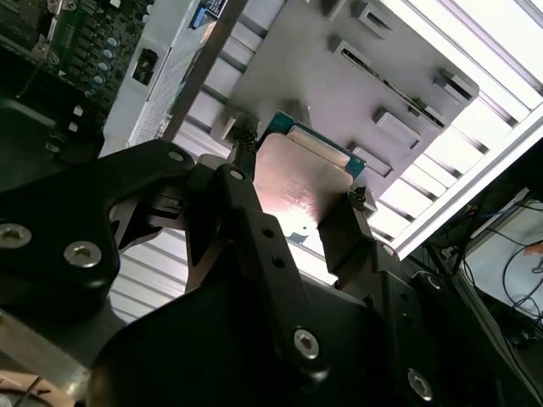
Of pixel [122, 231] and pixel [262, 272], the one in front from the camera's view is pixel [262, 272].
Measured point to point, pixel [229, 181] and pixel [262, 272] are 0.04 m apart.
In camera coordinates, pixel [229, 181] has a depth of 0.10 m.
In this image, the depth of pixel [529, 190] is roughly 1.08 m.
Pixel [519, 153] has a depth from the camera of 0.39 m.
From the camera, pixel [187, 136] is more distant than pixel [213, 258] by 0.30 m.
In the real scene, pixel [213, 258] and pixel [122, 231] are separated by 0.03 m, point to point.
